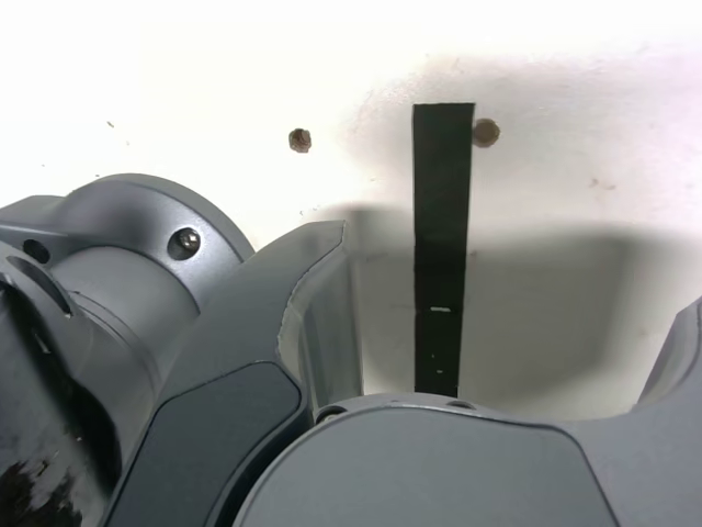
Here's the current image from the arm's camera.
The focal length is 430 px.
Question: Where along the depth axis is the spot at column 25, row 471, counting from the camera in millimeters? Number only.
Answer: 103

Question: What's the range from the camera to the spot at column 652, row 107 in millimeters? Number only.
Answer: 128

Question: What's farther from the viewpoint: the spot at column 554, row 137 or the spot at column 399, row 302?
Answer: spot at column 399, row 302

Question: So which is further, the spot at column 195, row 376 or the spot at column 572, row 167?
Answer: spot at column 572, row 167

